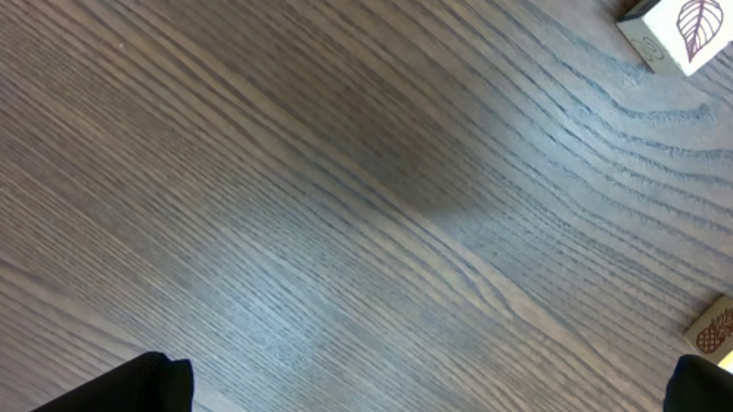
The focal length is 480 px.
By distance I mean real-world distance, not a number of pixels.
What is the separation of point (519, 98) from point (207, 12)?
5.81 inches

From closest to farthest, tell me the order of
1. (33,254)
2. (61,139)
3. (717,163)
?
(717,163), (61,139), (33,254)

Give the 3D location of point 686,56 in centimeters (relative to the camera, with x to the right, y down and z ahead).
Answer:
(12.2, -5.7, 17.1)

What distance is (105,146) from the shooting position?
251 millimetres

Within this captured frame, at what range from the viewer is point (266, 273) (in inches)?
10.20

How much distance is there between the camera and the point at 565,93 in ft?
0.692

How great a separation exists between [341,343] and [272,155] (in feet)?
0.354

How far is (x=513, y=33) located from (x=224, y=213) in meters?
0.165

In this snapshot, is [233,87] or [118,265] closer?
[233,87]

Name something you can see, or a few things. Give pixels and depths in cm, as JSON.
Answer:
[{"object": "leaf cube", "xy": [689, 19], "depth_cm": 16.8}]

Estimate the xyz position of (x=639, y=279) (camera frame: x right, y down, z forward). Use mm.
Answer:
(138, 37, 230)

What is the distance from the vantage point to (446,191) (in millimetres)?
232

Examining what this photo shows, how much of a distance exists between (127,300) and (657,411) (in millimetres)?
300

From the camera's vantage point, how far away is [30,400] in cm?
30.7

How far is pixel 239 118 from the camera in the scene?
23.7cm

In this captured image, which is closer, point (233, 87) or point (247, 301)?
point (233, 87)

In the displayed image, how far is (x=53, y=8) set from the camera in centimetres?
23.5

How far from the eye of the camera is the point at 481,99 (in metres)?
0.217
